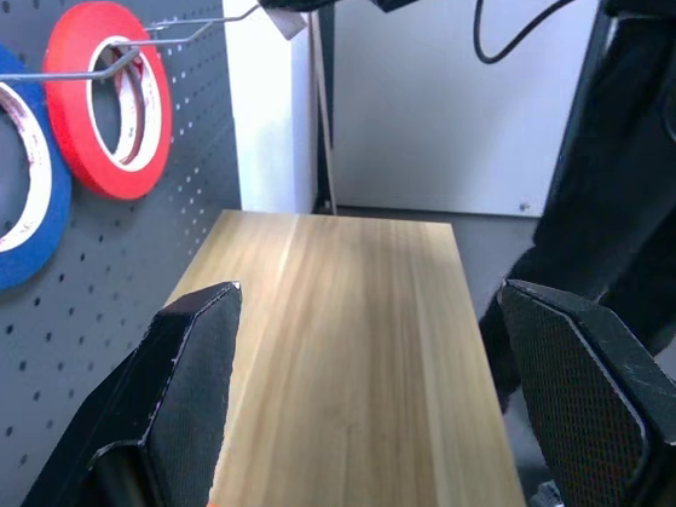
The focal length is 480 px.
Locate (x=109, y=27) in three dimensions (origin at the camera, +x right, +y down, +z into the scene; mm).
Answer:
(-139, -138, 284)

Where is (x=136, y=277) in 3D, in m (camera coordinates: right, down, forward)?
(-0.167, 0.020, 0.389)

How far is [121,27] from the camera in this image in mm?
296

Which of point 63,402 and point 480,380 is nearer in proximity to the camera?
point 63,402

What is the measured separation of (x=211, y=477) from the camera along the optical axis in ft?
0.263

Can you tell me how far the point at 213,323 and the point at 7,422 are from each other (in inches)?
9.40

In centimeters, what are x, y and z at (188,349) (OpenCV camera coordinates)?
(-2.3, 1.5, 7.3)

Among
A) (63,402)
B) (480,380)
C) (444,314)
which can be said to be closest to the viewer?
(63,402)

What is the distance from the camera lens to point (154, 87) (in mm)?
332

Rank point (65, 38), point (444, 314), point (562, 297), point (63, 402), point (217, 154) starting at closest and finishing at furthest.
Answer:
point (562, 297), point (65, 38), point (63, 402), point (444, 314), point (217, 154)

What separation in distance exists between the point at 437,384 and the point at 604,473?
0.294 m

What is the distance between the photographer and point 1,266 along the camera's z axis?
0.222 meters

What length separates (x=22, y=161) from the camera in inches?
9.35

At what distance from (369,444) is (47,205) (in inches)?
9.34

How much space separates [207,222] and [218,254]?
7.3cm

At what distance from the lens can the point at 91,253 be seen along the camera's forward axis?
0.316m

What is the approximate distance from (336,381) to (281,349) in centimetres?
5.6

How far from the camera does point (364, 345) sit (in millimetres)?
386

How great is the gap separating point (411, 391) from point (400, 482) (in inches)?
2.90

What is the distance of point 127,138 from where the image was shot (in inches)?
12.71

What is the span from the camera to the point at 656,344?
3.081 feet

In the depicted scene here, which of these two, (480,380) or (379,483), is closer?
(379,483)

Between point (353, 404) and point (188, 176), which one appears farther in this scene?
point (188, 176)
